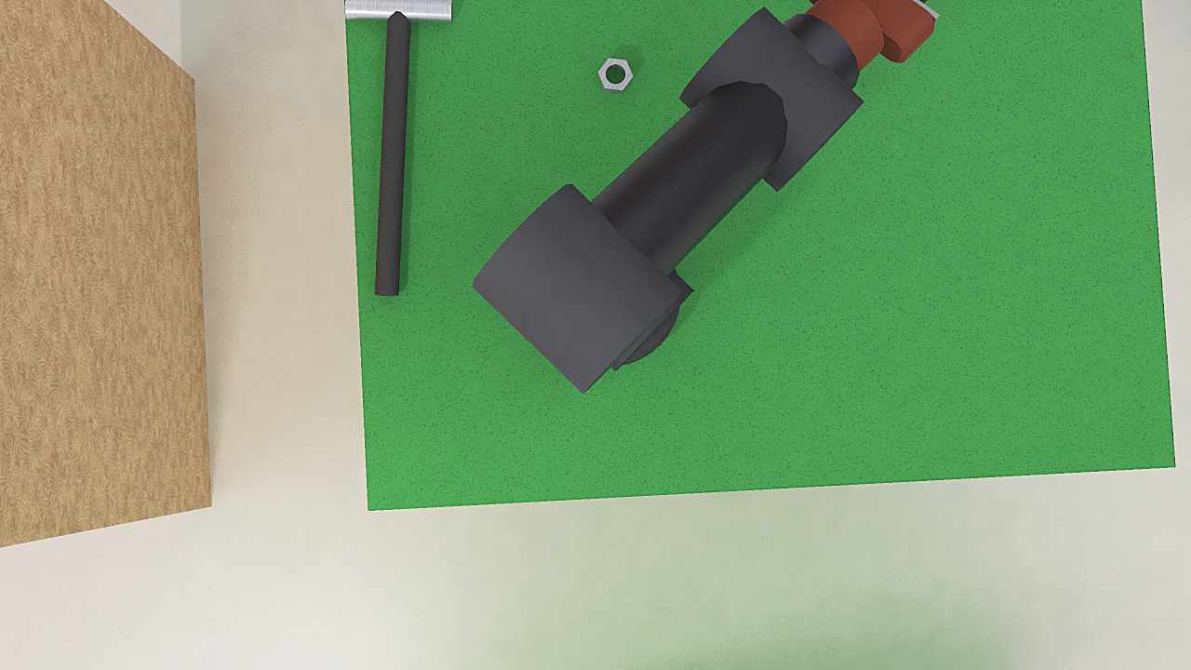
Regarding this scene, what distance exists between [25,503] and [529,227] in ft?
2.366

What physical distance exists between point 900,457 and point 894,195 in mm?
273

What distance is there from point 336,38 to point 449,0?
81.5 centimetres

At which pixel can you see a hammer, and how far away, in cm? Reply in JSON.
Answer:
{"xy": [394, 119], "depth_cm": 177.0}

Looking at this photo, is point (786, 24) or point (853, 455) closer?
point (786, 24)

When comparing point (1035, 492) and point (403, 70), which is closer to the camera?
point (403, 70)

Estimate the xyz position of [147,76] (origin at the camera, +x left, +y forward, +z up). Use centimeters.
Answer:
(59.5, 227.4, 34.3)

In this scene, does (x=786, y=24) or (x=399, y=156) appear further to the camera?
(x=399, y=156)

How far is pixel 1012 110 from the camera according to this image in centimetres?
179.6

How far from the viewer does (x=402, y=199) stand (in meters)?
1.775

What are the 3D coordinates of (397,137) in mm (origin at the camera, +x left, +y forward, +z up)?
(204, 1770, 204)

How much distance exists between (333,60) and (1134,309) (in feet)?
4.206

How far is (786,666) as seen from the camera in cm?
250.1

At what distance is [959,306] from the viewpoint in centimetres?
178.4

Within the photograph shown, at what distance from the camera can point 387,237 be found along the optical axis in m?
1.763

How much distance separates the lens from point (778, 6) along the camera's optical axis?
5.912 ft

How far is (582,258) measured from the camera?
1264 mm

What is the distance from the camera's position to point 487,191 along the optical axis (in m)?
1.791
